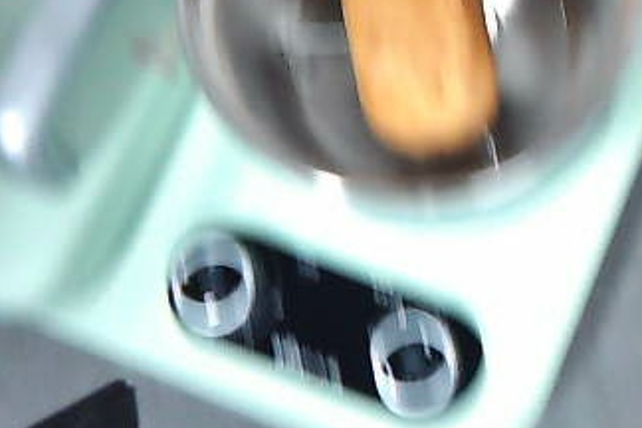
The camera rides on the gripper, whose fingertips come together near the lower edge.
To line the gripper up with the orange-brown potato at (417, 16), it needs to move 1.3 cm left.
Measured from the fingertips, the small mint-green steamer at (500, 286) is 23.6 cm away.
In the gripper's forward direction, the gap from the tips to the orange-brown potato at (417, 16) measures 18.7 cm.
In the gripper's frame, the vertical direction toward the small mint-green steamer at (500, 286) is down.
